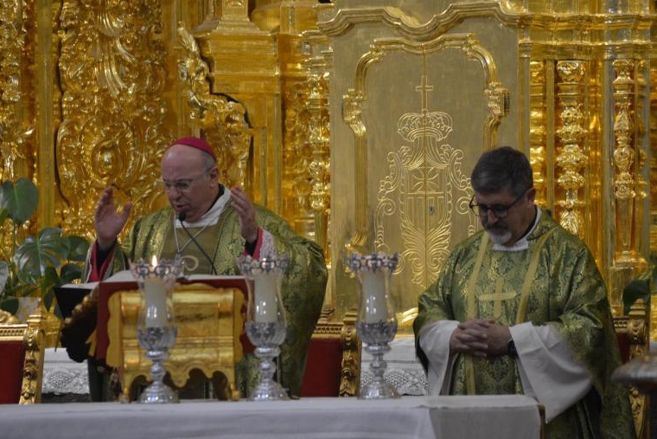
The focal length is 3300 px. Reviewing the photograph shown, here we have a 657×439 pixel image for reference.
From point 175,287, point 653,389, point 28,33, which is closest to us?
point 653,389

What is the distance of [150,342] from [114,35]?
29.3ft

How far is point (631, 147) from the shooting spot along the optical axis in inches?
667

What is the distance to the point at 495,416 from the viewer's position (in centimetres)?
1072

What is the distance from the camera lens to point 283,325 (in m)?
11.0

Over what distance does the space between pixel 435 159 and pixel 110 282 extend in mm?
6241

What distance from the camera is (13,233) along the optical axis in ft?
60.9

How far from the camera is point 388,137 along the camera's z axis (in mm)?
17501

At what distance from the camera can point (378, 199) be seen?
17608 millimetres

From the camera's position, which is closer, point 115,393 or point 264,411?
point 264,411

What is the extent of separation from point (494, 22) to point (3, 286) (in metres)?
2.94

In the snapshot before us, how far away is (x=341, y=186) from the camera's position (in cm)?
1772

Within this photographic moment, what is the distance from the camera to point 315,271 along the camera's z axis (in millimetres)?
13939

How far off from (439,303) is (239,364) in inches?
37.7

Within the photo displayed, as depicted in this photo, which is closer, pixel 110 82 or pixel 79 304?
pixel 79 304

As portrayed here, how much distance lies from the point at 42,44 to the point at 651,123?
3966 mm

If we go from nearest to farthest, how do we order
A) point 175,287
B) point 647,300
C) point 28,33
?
point 175,287 → point 647,300 → point 28,33

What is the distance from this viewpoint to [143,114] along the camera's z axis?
19680mm

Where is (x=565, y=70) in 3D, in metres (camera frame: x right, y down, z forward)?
(1.23, -0.77, 17.06)

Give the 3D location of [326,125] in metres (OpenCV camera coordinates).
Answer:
(-0.01, -0.52, 18.38)

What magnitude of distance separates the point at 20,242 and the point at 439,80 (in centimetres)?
318

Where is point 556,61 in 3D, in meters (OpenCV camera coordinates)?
(1.18, -0.82, 17.13)
